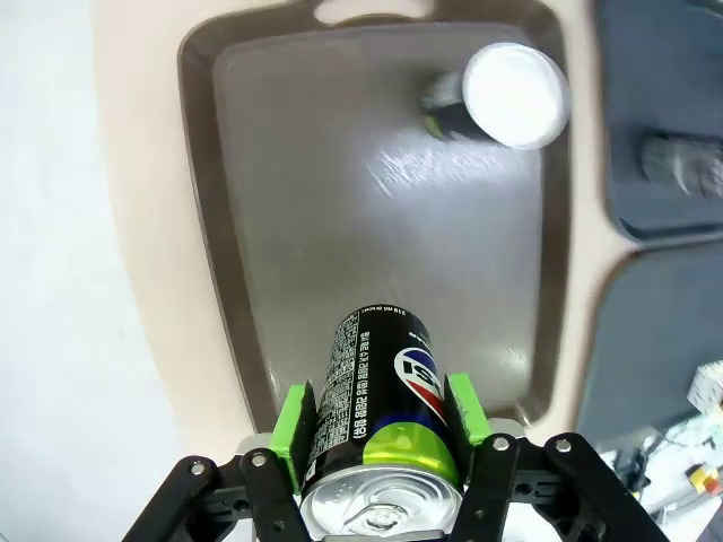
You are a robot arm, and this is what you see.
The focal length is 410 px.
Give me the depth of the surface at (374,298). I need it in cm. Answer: 33.9cm
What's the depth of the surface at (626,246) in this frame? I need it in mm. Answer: 338mm
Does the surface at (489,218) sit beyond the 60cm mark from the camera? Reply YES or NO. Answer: NO
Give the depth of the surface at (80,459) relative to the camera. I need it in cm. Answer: 40.8cm
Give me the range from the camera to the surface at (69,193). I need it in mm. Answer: 293mm
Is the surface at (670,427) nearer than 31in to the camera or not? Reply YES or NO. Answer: YES
